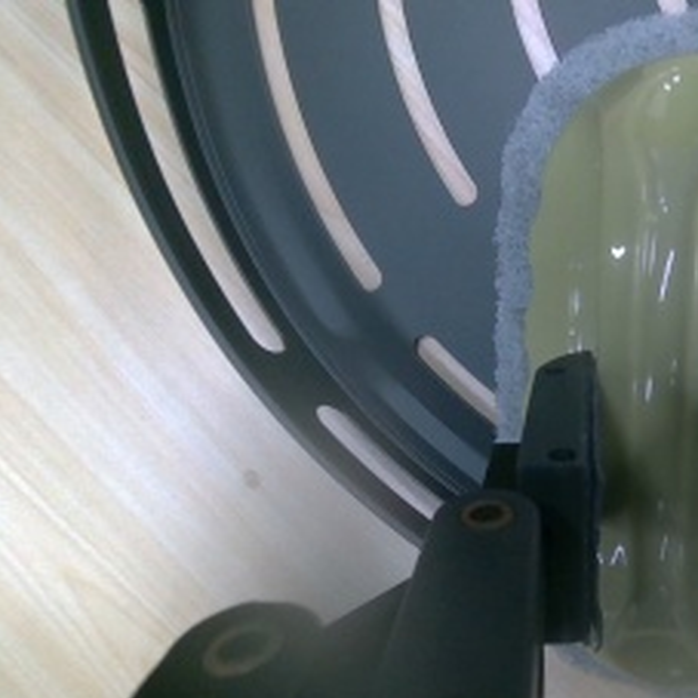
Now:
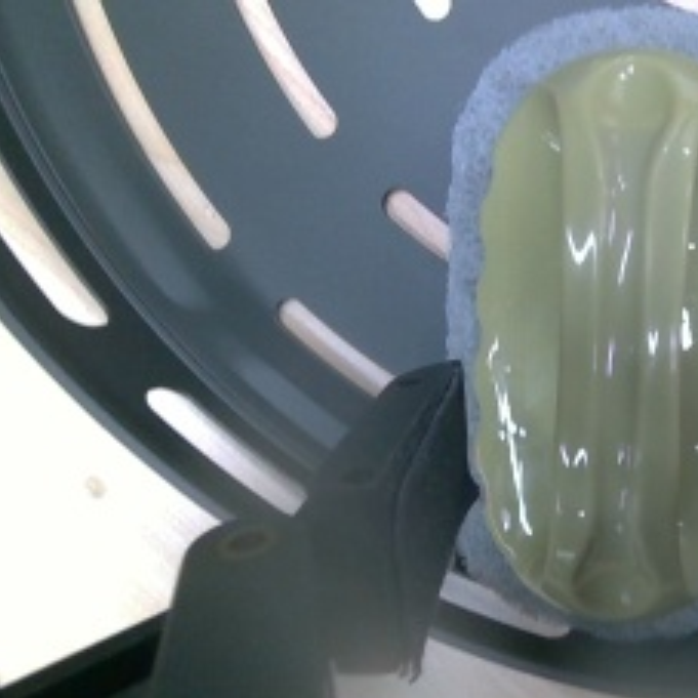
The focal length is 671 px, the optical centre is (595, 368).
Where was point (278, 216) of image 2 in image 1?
[422, 268]
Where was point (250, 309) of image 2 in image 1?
[393, 342]
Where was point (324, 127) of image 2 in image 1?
[466, 198]
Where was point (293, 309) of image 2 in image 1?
[429, 344]
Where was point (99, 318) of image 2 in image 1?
[279, 346]
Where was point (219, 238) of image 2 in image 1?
[372, 282]
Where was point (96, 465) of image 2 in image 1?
[255, 461]
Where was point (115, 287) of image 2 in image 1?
[286, 318]
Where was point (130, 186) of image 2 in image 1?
[303, 235]
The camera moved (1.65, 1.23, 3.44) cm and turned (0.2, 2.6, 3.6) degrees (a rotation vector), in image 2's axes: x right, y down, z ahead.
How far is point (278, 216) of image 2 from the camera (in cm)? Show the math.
Same point in image 1: (422, 268)
Lens distortion: small
Corrected for the turn = (422, 268) rotated by (-0.2, -2.6, -3.6) degrees = (383, 281)
Parallax in x = 383 - 278 = 105 px
Pixels from centre = 383 - 595 = -212 px
Depth = (focal length * move right - pixels from centre * move ahead) / parallax = (671 * 1.65 - (-212) * 3.44) / 105 = (1107.15 - (-729.28)) / 105 = 1836.43 / 105 = 17.5 cm
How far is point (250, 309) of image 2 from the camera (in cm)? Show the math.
Same point in image 1: (393, 342)
Lens distortion: small
Corrected for the turn = (393, 342) rotated by (-0.2, -2.6, -3.6) degrees = (358, 358)
Parallax in x = 358 - 250 = 108 px
Pixels from centre = 358 - 595 = -237 px
Depth = (focal length * move right - pixels from centre * move ahead) / parallax = (671 * 1.65 - (-237) * 3.44) / 108 = (1107.15 - (-815.28)) / 108 = 1922.43 / 108 = 17.8 cm
